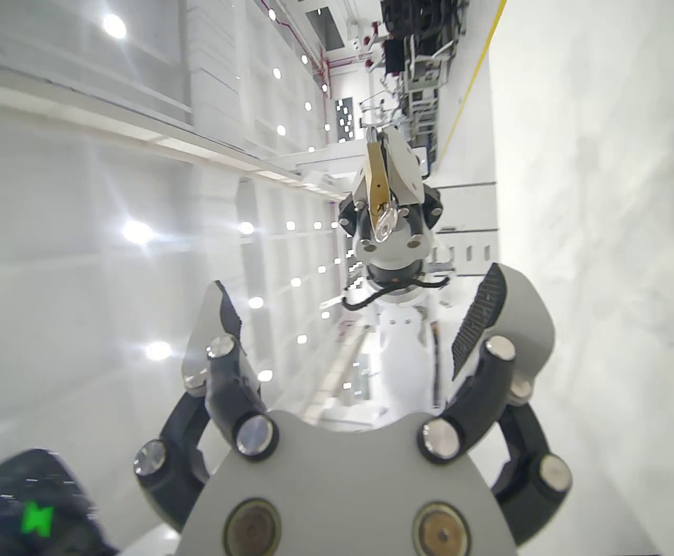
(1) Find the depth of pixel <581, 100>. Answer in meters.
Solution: 0.240 meters.
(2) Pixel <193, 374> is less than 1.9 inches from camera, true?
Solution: No.
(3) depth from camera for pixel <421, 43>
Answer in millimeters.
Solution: 3530 millimeters.
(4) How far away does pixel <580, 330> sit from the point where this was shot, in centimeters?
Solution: 27.3 centimeters.
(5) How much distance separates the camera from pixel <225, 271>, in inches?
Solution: 137.1 inches.
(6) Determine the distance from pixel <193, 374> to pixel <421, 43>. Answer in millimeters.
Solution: 4905 millimeters.
